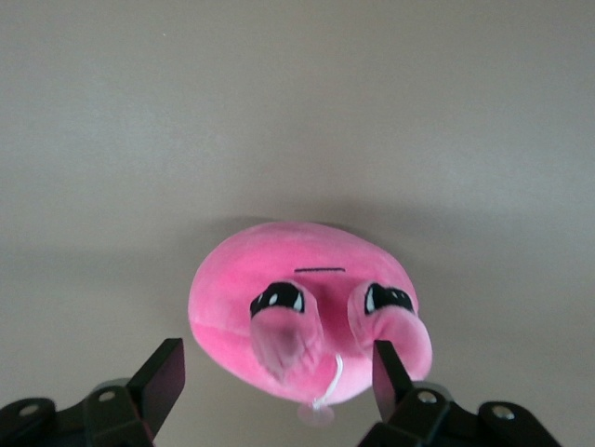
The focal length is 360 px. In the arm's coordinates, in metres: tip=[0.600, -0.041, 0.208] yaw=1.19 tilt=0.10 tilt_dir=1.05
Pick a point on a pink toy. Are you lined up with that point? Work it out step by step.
Pink toy: at (292, 303)
Going straight down, the gripper lands at: (275, 335)
Gap right in the image ≈ 0.011 m
Gap up in the image ≈ 0.014 m
Image right, in the arm's axes = (cos(yaw), sin(yaw)) = (cos(1.19), sin(1.19)) = (0.372, 0.928)
Image up, in the arm's axes = (-sin(yaw), cos(yaw)) = (-0.928, 0.372)
Move = gap right × image right + gap up × image up = 0.011 × (0.372, 0.928) + 0.014 × (-0.928, 0.372) = (-0.009, 0.015) m
Goal = tip + move = (0.600, -0.041) + (-0.009, 0.015) = (0.591, -0.026) m
Length of the move = √((-0.009)² + 0.015²) = 0.017 m
Lined up (within 0.02 m)? 0.017 < 0.02, so yes
